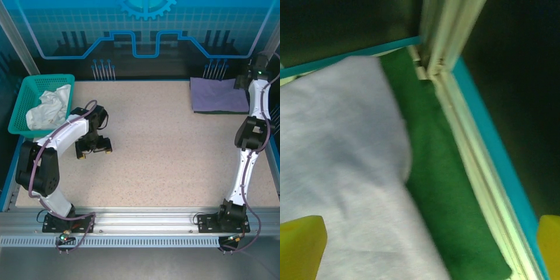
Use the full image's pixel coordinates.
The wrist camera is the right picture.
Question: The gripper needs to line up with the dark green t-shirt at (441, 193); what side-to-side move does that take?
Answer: 1.0 cm right.

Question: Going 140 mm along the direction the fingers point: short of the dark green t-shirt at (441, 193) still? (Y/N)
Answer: N.

